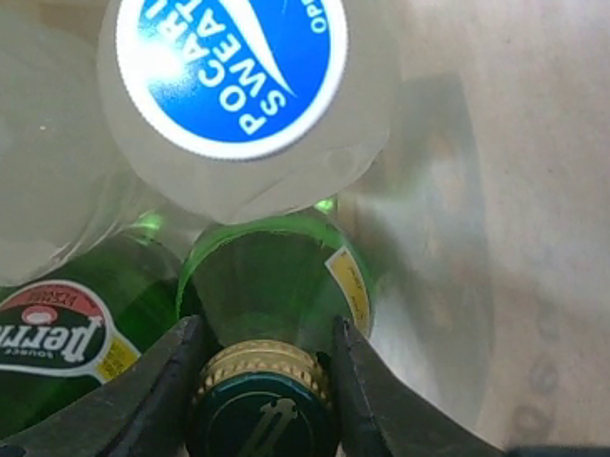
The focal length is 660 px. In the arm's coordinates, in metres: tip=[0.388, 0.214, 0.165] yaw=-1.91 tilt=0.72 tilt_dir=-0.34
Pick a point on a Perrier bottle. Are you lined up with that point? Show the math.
Perrier bottle: at (268, 282)
Where the gripper would land, going straight down: (266, 336)
Offset right in the image ~ 0.000 m
Offset up in the image ~ 0.009 m
Image right, in the arm's axes = (cos(yaw), sin(yaw)) = (cos(-1.91), sin(-1.91)) = (-0.333, -0.943)
Image up, in the arm's axes = (-sin(yaw), cos(yaw)) = (0.943, -0.333)
Move = offset right * image right + offset up * image up = 0.000 * (-0.333, -0.943) + 0.009 * (0.943, -0.333) = (0.008, -0.003) m
Target = tip + move = (0.388, 0.214) + (0.008, -0.003) = (0.396, 0.211) m
Length of the move = sqrt(0.008**2 + (-0.003)**2) = 0.009 m
Lined up (within 0.02 m)? 0.009 < 0.02, so yes
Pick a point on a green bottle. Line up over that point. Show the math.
Green bottle: at (71, 328)
Where the gripper would land, going straight down: (266, 336)
Offset right in the image ~ -0.056 m
Offset up in the image ~ -0.007 m
Image right, in the arm's axes = (cos(yaw), sin(yaw)) = (cos(-1.91), sin(-1.91)) = (-0.333, -0.943)
Image up, in the arm's axes = (-sin(yaw), cos(yaw)) = (0.943, -0.333)
Move = offset right * image right + offset up * image up = -0.056 * (-0.333, -0.943) + (-0.007) * (0.943, -0.333) = (0.012, 0.055) m
Target = tip + move = (0.388, 0.214) + (0.012, 0.055) = (0.400, 0.269) m
Length of the move = sqrt(0.012**2 + 0.055**2) = 0.056 m
Lined up already (within 0.02 m)? 0.056 >= 0.02, so no
